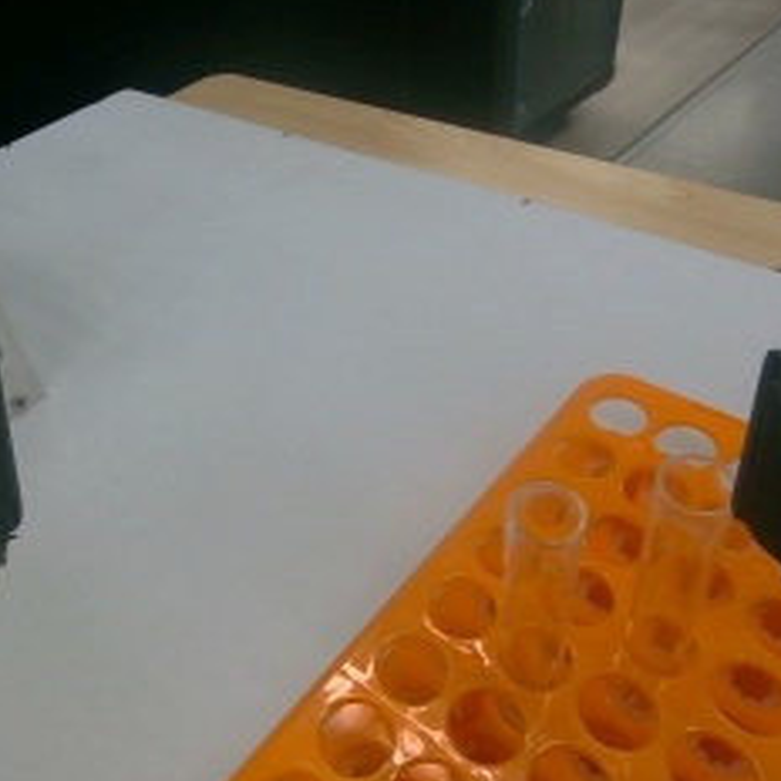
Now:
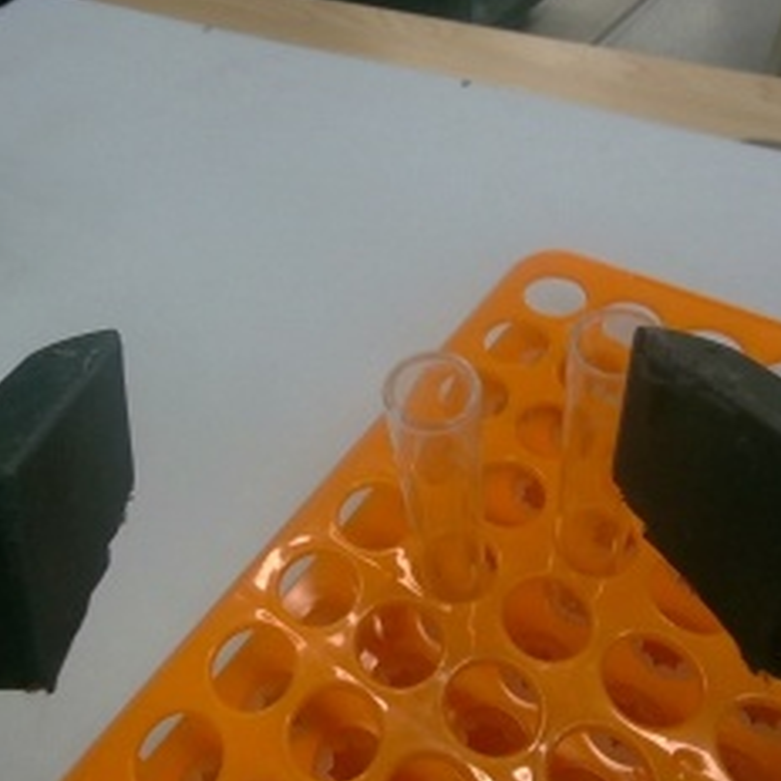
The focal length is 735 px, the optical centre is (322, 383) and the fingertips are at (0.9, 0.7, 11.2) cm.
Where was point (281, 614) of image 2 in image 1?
[379, 691]
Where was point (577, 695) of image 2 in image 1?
out of view
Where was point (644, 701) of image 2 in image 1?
out of view
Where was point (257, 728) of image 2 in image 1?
out of view
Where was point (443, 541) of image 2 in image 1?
[525, 635]
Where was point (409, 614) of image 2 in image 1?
[486, 700]
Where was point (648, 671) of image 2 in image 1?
[704, 766]
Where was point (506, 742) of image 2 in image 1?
out of view
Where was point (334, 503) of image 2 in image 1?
[424, 594]
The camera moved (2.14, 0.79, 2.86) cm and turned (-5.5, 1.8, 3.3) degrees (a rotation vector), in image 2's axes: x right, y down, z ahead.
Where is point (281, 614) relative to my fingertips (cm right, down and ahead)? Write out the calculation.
Match in image 1: (379, 691)
Lens distortion: small
Corrected for the turn = (379, 691) rotated by (5.5, -1.8, -3.3) degrees = (369, 608)
Shift in x = 369 - 281 = 88 px
Pixels from centre = 369 - 322 = 47 px
Depth = (focal length · move right - pixels from centre · move ahead) / shift = (735 · 2.14 - 47 · 2.86) / 88 = (1572.9 - 134.42) / 88 = 1438.48 / 88 = 16.3 cm
Right of the camera = (x - centre x) · depth / focal length = (281 - 322) · 16.3 / 735 = -0.9 cm
Down from the camera = (y - centre y) · depth / focal length = (614 - 383) · 16.3 / 735 = 5.1 cm
Offset = (right, down, depth) - fingertips = (-0.9, 5.1, 16.3) - (0.9, 0.7, 11.2) = (-1.8, 4.4, 5.1) cm
Between the fingers? no
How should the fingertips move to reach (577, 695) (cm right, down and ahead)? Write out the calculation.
Match in image 1: out of view, so can't triangulate
Estimated depth ≈ 14.3 cm
Right of the camera = (x - centre x) · depth / focal length = (577 - 322) · 14.3 / 735 = 5.0 cm
Down from the camera = (y - centre y) · depth / focal length = (695 - 383) · 14.3 / 735 = 6.1 cm
Offset = (right, down, depth) - fingertips = (5.0, 6.1, 14.3) - (0.9, 0.7, 11.2) = (4.1, 5.4, 3.1) cm
Between the fingers? no
